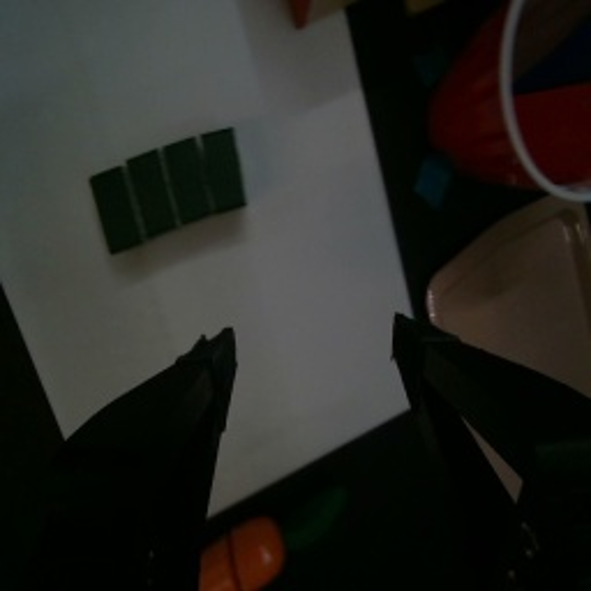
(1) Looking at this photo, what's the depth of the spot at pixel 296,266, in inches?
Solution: It's about 13 inches away.
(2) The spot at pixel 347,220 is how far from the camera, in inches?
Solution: Its depth is about 13 inches.
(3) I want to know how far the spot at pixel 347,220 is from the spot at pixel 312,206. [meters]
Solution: Roughly 0.03 meters in a straight line.
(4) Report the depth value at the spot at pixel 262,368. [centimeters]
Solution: The camera is 34 centimeters from the spot at pixel 262,368.
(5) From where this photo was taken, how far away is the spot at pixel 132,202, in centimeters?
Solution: Somewhere near 27 centimeters.
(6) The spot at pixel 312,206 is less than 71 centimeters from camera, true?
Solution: yes
